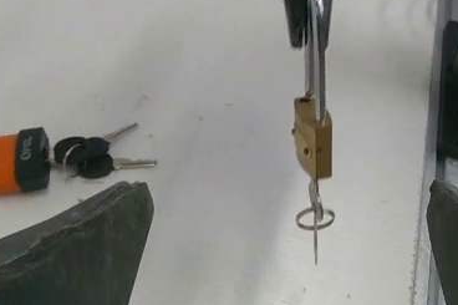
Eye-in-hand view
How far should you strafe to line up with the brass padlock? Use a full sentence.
The sideways correction needed to align the end effector with the brass padlock is 0.4 inches right.
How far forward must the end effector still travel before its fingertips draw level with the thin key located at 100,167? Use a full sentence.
The approach depth from the fingertips to the thin key located at 100,167 is about 4.7 inches.
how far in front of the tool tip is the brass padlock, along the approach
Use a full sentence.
In the pointing direction, the distance still to close between the jaws and the brass padlock is 1.9 inches.
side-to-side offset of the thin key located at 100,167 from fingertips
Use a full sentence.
The left/right gap between the gripper fingers and the thin key located at 100,167 measures 5.2 inches left.
